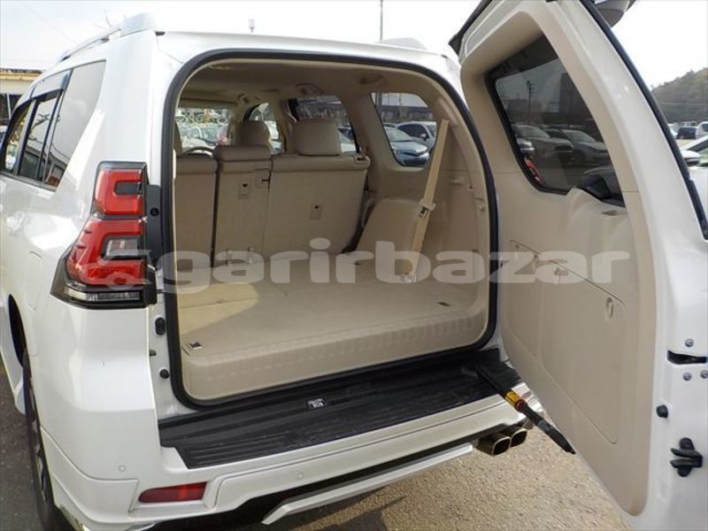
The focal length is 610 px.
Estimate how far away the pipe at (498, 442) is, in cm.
233.0
